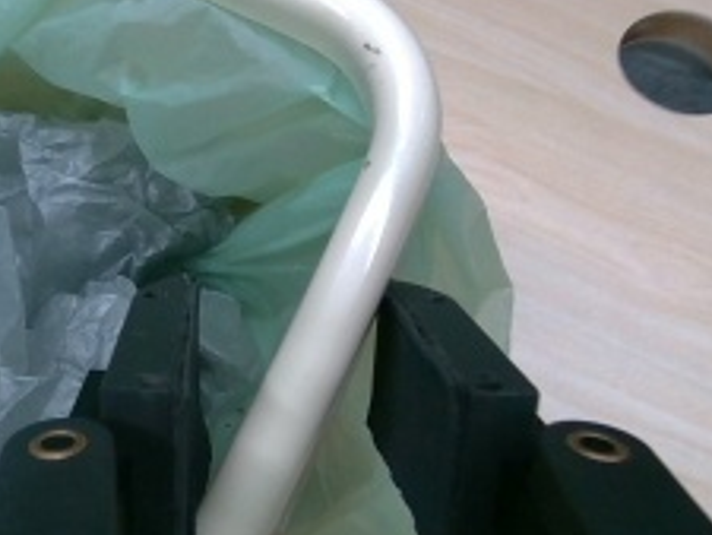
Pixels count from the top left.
Say the depth of the spot at pixel [333, 26]. Give it in millimeters. A rough figure will do. Just the number. 99
What's the distance to the spot at pixel [131, 42] from the camera position? Give it in millimeters. A rough figure will do. Just the number. 122
What distance is there between the spot at pixel [533, 163] and the spot at pixel [457, 131]? Give it in millimeters. A rough figure will do. Just the number. 30
What depth does the camera see the spot at pixel [166, 428] at? Give it in millimeters. A rough figure will do. Just the number. 67
Nearer to camera: the spot at pixel [438, 485], or the spot at pixel [685, 346]? spot at pixel [438, 485]
How far is the spot at pixel [457, 131] from where the picture was taken? Give it in millimeters. A rough figure will do. Just the number. 279
